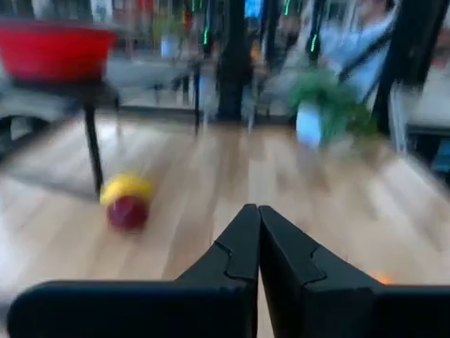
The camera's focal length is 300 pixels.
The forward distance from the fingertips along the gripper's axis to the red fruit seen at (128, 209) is 20.6cm.
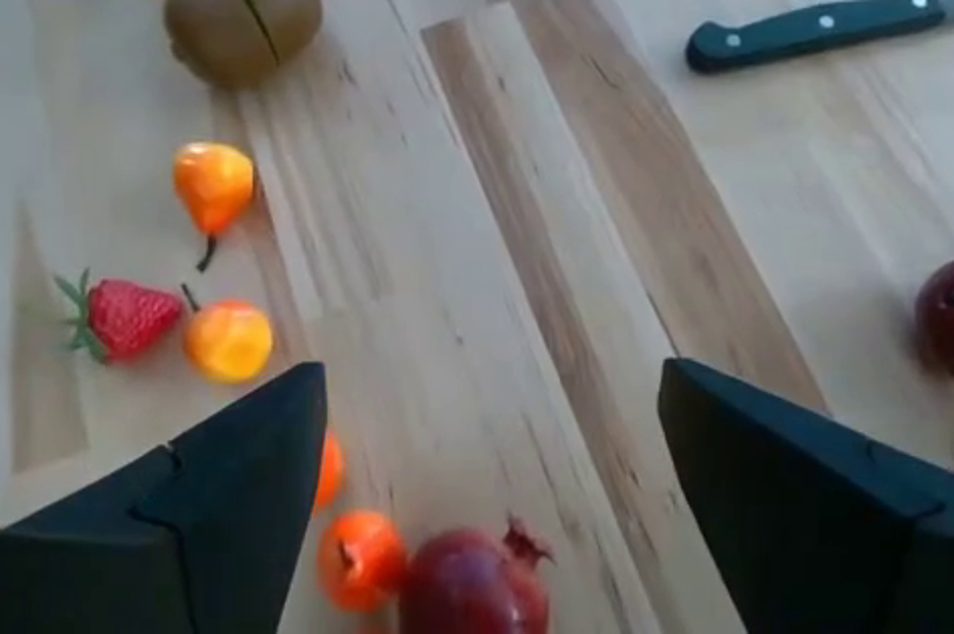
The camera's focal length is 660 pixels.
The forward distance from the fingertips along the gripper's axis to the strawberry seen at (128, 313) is 12.7cm.
